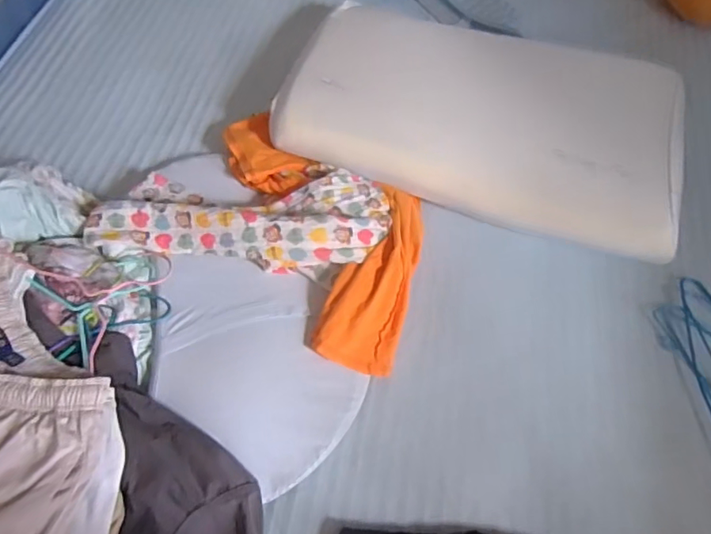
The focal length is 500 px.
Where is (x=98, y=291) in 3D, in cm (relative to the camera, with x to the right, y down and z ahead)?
(-33.0, 3.2, 69.0)

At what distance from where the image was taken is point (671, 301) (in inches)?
29.24

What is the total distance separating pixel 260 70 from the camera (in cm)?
98.6

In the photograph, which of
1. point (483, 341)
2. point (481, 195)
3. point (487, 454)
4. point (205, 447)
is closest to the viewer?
point (205, 447)

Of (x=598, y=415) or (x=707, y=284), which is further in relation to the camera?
(x=707, y=284)

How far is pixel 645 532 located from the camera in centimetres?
61.9

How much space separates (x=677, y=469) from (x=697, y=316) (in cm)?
23.1

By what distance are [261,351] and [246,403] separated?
6.9cm

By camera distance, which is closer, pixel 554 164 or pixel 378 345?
pixel 378 345

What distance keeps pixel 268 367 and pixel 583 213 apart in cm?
53.7

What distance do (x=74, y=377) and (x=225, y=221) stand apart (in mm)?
266

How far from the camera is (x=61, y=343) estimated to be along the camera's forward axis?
0.660 m

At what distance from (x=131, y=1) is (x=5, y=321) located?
2.509 feet

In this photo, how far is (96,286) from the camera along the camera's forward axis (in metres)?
0.700

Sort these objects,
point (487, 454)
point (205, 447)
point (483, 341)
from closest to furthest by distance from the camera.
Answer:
point (205, 447), point (487, 454), point (483, 341)

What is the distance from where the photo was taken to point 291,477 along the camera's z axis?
0.637 meters

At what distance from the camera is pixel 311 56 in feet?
2.817

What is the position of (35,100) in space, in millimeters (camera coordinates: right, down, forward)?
(-576, -304, 972)

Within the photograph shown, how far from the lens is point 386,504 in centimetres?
64.7

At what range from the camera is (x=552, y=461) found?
0.660 m

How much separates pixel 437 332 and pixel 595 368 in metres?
0.236

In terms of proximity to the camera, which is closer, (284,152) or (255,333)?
(255,333)

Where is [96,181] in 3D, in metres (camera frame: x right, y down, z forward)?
(-0.429, -0.143, 0.889)
